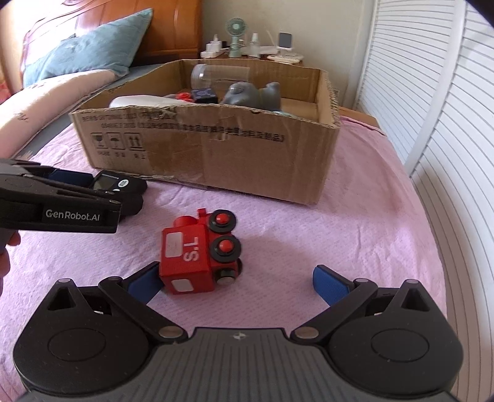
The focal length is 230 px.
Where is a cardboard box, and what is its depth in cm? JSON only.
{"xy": [254, 151], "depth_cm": 16.2}
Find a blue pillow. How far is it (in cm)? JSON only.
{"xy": [110, 46], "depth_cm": 71.0}
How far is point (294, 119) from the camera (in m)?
0.136
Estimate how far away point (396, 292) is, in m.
0.074
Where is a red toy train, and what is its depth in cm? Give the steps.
Position in the image: (201, 251)
Endpoints: (161, 253), (240, 247)
Span in the image = √((240 − 161)² + (253 − 247)²) = 79 px
Real span ≈ 4.8 cm
Distance from the camera = focal length × real span ÷ span in the image = 230 × 4.8 ÷ 79 = 14.0 cm
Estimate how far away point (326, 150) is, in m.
0.144
